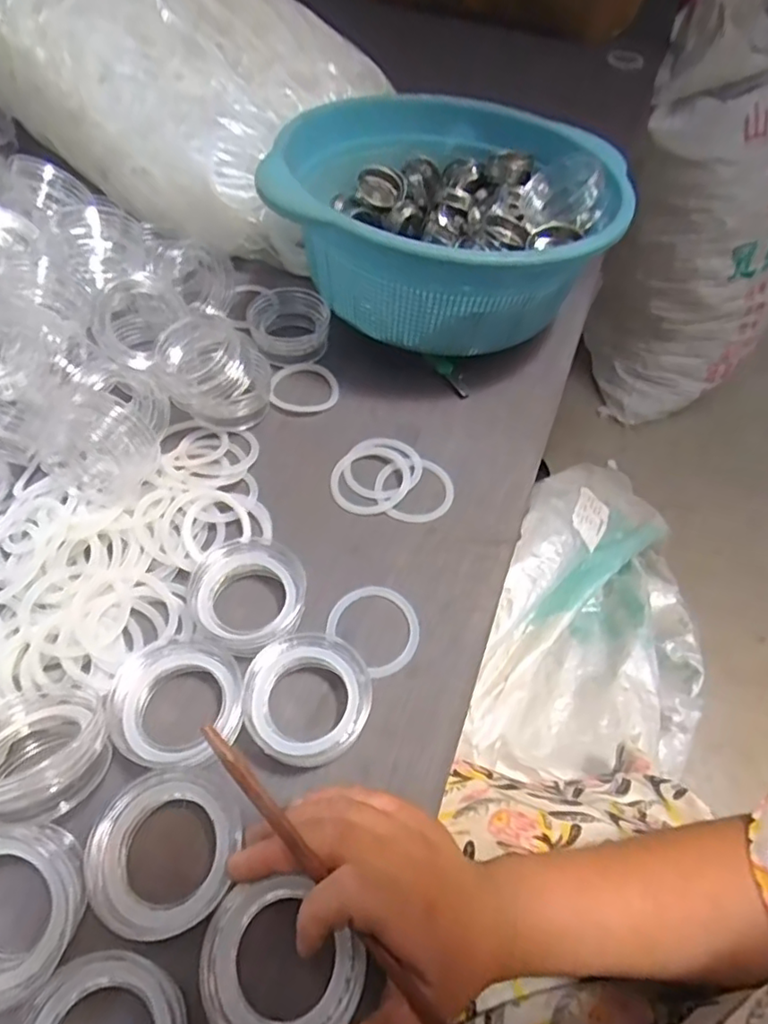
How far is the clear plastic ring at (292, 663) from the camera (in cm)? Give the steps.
Edge pixels: (307, 633), (307, 769)
True size ≈ 7.6 cm
Size in pixels = 769 - 633 = 136 px
Focal length ≈ 590 px
Distance = focal length · true size / size in pixels = 590 · 7.6 / 136 = 33.0 cm
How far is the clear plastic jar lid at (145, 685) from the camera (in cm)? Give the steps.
Edge pixels: (106, 705), (242, 705)
True size ≈ 7.5 cm
Size in pixels = 242 - 106 = 136 px
Distance = focal length · true size / size in pixels = 590 · 7.5 / 136 = 32.5 cm
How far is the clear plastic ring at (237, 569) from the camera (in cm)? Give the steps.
Edge pixels: (187, 599), (305, 599)
True size ≈ 7.3 cm
Size in pixels = 305 - 187 = 118 px
Distance = focal length · true size / size in pixels = 590 · 7.3 / 118 = 36.5 cm
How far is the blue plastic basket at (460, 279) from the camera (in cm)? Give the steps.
Edge pixels: (258, 196), (635, 196)
True size ≈ 33.2 cm
Size in pixels = 635 - 258 = 377 px
Distance = focal length · true size / size in pixels = 590 · 33.2 / 377 = 52.0 cm
